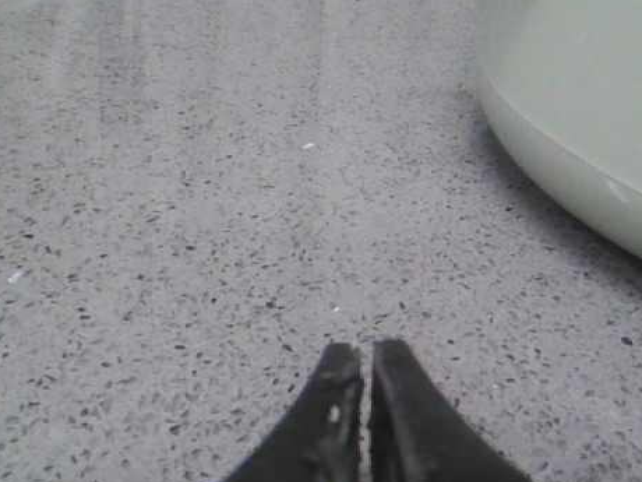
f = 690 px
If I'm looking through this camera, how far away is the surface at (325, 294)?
20.3 centimeters
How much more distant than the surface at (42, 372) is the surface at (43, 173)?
6.6 centimeters
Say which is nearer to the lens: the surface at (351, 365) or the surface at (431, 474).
the surface at (431, 474)
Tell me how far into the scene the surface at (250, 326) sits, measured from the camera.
19.0 centimeters
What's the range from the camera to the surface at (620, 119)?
18.2 centimeters
